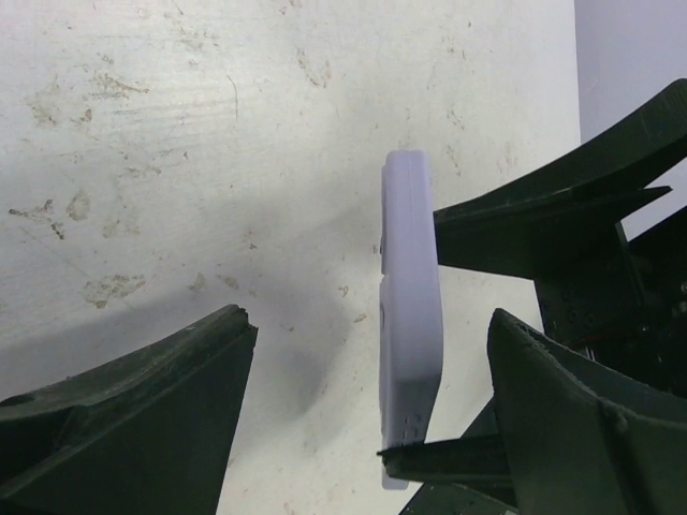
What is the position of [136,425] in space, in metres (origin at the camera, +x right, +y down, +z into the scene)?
(-0.036, 0.030, 0.084)

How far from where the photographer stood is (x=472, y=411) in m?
0.413

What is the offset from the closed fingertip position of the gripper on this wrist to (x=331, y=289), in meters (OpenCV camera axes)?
(-0.014, -0.001, 0.121)

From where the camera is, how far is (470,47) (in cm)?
38.2

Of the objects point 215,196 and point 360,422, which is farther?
point 360,422

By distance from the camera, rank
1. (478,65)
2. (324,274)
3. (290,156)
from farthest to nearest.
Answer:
(478,65), (324,274), (290,156)

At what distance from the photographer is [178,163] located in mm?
200

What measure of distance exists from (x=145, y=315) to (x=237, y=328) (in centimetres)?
7.4

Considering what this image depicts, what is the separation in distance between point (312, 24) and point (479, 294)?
10.39 inches

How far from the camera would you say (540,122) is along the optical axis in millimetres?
508

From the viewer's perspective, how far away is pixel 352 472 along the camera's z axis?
291 millimetres

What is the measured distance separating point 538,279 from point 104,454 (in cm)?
18.6

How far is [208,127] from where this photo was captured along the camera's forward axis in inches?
8.22

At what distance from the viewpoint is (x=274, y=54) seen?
23.3 centimetres

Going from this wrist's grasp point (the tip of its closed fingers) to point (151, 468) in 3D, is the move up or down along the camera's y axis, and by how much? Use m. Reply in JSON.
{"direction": "down", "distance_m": 0.021}

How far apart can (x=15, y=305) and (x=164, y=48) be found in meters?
0.111

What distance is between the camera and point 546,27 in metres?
0.510

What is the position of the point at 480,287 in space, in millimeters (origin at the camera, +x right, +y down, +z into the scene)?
(124, 27, 412)

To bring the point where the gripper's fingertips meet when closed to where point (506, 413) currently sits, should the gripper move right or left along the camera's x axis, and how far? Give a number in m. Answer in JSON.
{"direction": "right", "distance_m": 0.035}

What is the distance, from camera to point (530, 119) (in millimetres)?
486

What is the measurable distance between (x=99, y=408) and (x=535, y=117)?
52.1 cm

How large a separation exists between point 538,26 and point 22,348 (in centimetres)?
54.0

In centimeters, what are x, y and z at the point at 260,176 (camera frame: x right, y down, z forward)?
(-4.0, -3.9, 23.0)

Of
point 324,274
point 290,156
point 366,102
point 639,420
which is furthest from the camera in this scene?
point 366,102

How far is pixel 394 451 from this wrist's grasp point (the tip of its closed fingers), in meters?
0.044

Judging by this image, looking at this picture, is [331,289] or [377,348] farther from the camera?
[377,348]

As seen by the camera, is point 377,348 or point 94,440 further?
point 377,348
